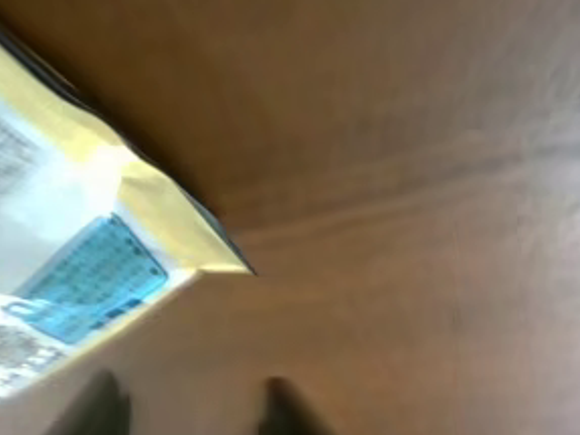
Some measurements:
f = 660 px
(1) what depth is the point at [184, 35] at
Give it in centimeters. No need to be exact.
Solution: 21
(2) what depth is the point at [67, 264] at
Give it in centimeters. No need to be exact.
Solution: 23
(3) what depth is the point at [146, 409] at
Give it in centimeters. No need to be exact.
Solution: 31
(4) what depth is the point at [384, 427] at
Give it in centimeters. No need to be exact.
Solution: 31
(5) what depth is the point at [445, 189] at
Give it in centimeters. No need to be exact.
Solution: 24
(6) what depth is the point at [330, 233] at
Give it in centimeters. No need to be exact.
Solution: 25
